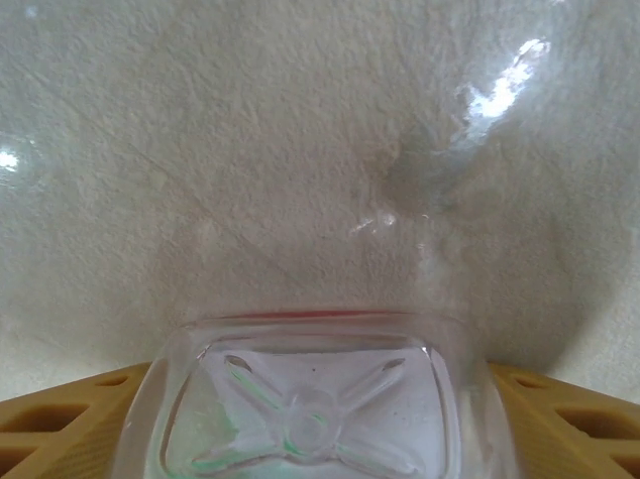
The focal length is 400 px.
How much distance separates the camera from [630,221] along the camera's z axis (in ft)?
0.213

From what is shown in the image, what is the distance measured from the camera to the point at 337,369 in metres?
0.076

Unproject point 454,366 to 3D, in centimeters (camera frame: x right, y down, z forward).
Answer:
(2.6, 2.5, 7.8)

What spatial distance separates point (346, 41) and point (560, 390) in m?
0.073

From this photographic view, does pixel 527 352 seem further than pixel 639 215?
Yes

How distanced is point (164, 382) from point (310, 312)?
0.106 feet

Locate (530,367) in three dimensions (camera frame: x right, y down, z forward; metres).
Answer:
(0.047, 0.029, 0.088)

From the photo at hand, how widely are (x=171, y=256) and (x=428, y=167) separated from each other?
0.161 feet

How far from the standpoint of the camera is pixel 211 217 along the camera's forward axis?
6.9cm

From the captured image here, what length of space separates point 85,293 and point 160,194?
0.107 feet

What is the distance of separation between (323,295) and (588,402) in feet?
0.170

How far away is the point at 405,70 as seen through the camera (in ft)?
0.175

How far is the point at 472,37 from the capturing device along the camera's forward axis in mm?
51

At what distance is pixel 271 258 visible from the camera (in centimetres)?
7.4

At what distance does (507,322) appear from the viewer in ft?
0.264

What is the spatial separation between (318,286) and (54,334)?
0.064 metres

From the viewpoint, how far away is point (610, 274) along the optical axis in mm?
72

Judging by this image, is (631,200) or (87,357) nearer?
(631,200)

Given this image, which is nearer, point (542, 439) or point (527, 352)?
point (542, 439)

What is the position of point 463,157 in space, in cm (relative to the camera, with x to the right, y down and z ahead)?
(2.2, -1.2, 6.0)

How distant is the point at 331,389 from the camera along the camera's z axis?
0.074 meters
